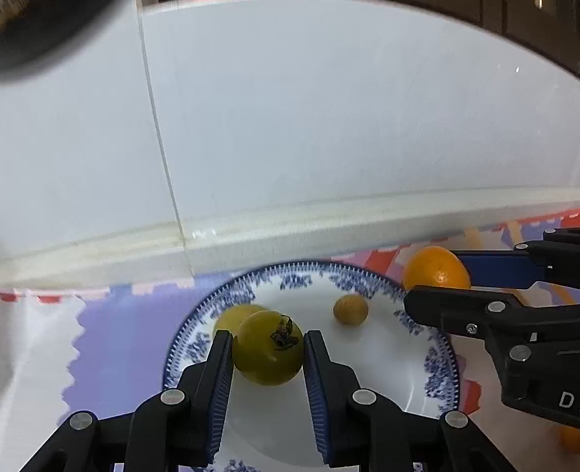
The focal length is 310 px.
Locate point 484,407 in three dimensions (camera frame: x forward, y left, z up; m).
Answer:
(0.174, -0.152, -0.125)

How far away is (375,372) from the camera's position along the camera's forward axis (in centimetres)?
20.6

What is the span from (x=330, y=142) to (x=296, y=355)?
198mm

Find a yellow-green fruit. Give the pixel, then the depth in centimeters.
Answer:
(269, 348), 9.6 centimeters

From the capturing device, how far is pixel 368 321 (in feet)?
0.796

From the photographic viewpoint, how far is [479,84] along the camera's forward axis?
0.800 feet

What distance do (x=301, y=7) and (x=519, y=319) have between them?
228 mm

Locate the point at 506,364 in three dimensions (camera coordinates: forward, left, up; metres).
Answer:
(0.070, -0.066, -0.036)

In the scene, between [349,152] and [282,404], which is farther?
[349,152]

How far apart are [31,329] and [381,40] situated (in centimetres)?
41.1

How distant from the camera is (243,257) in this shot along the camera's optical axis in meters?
0.284

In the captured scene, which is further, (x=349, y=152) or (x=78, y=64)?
(x=349, y=152)

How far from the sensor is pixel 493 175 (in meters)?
0.318

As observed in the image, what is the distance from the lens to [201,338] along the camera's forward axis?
223 mm

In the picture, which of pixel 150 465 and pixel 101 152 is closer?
pixel 150 465

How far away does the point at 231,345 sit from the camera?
10.1 cm

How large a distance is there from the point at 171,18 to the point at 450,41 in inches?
9.18

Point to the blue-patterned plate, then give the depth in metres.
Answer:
(432, 347), 0.211 metres

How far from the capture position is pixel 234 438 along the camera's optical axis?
164 mm
